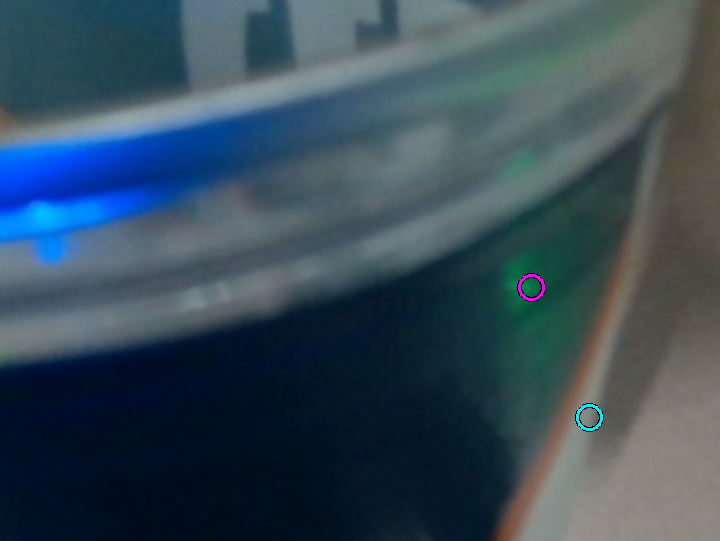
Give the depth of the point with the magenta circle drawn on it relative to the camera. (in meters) 0.130 meters
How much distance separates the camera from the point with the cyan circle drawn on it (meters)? 0.142 meters
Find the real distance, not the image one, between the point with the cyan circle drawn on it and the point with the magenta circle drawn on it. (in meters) 0.029 meters
